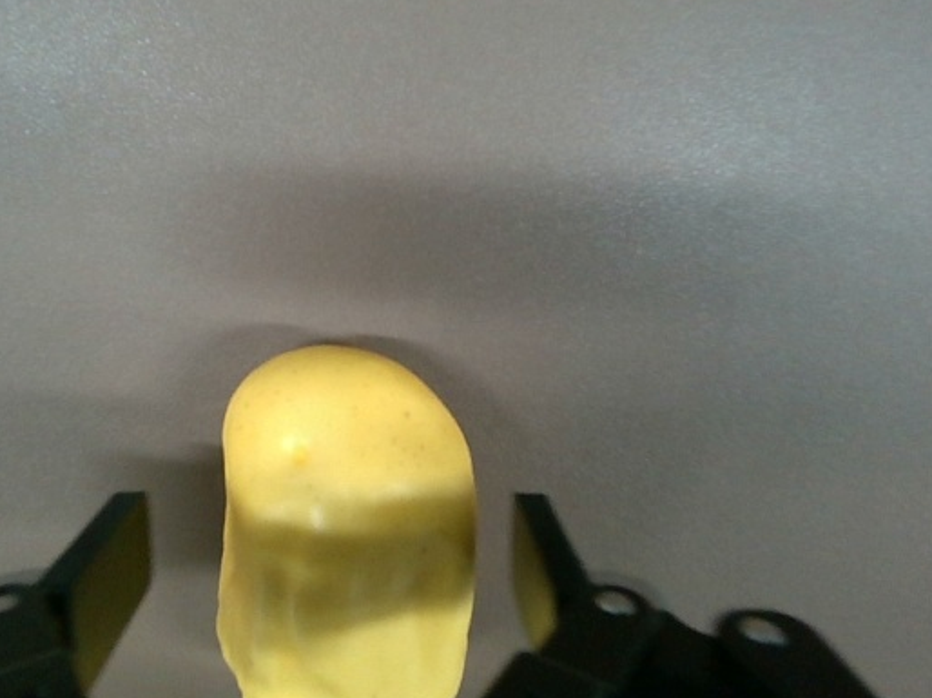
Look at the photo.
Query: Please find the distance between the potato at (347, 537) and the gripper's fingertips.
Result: approx 4.0 centimeters
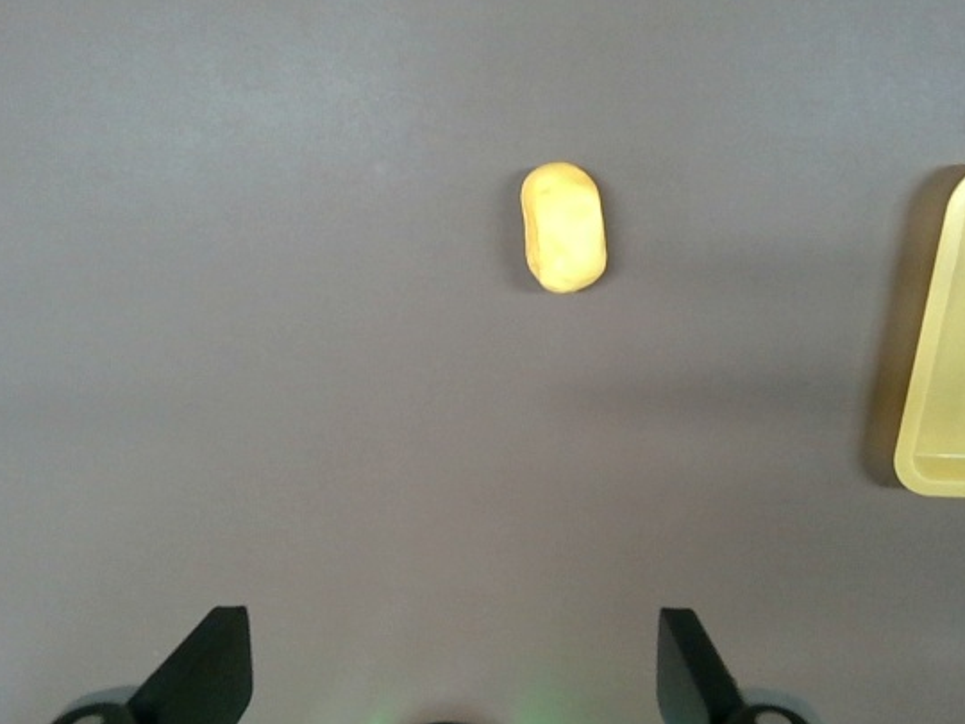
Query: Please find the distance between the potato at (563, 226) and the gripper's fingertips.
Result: approx 37.3 centimeters
